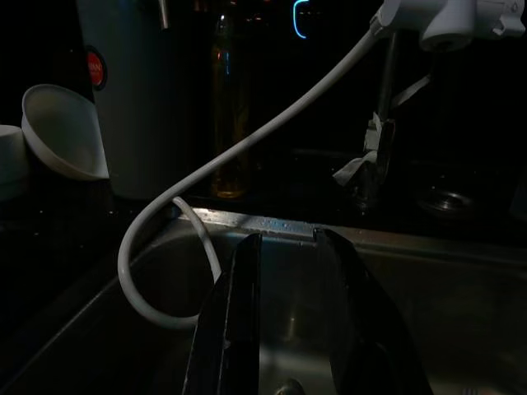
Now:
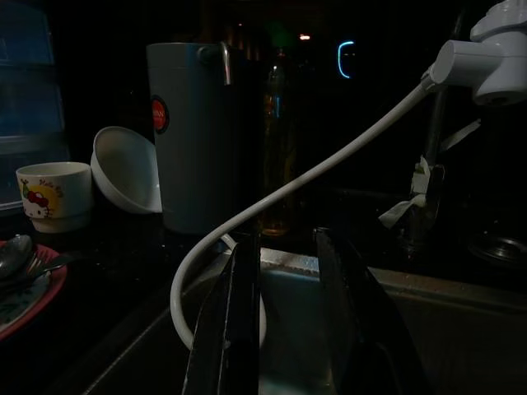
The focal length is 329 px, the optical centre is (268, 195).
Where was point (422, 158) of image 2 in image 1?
[375, 114]
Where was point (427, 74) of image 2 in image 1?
[375, 17]
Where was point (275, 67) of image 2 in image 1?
[223, 17]
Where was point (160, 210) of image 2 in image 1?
[106, 176]
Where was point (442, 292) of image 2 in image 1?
[392, 244]
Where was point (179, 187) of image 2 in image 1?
[125, 149]
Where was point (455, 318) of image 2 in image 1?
[403, 268]
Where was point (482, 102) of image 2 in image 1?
[428, 47]
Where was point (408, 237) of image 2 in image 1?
[361, 194]
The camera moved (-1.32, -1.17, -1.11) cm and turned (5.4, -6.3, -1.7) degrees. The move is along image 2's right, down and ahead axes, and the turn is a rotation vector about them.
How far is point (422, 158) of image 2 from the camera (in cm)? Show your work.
Match in image 1: (375, 114)
Lens distortion: small
With the camera's turn undone = (375, 114) rotated by (-5.4, 6.3, 1.7) degrees = (416, 147)
Shift in y = 147 - 158 = -11 px
Pixels from centre = 147 - 195 = -48 px
Depth = (focal length * move down - pixels from centre * move ahead) / shift = (329 * (-1.17) - (-48) * (-1.11)) / (-11) = (-384.93 - 53.28) / (-11) = -438.21 / (-11) = 39.8 cm
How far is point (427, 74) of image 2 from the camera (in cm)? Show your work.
Match in image 1: (375, 17)
Lens distortion: small
With the camera's turn undone = (375, 17) rotated by (-5.4, 6.3, 1.7) degrees = (416, 52)
Shift in y = 52 - 74 = -22 px
Pixels from centre = 52 - 195 = -143 px
Depth = (focal length * move down - pixels from centre * move ahead) / shift = (329 * (-1.17) - (-143) * (-1.11)) / (-22) = (-384.93 - 158.73) / (-22) = -543.66 / (-22) = 24.7 cm
